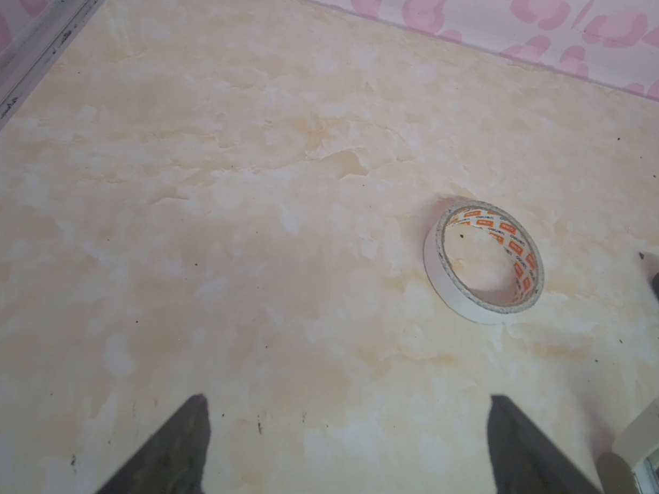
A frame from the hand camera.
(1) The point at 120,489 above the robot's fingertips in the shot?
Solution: no
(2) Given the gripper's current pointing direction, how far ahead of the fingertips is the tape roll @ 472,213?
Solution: approximately 21.2 cm
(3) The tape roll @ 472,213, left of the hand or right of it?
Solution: right
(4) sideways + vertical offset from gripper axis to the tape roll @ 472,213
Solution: right: 11.1 cm; down: 5.4 cm
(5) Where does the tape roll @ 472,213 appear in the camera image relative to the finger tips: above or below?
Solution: above
